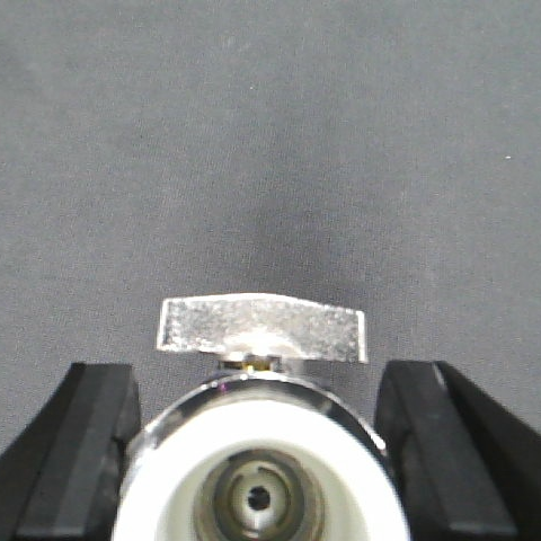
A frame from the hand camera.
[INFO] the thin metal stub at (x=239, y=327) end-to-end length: 2 inches
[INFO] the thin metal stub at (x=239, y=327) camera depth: 5 inches
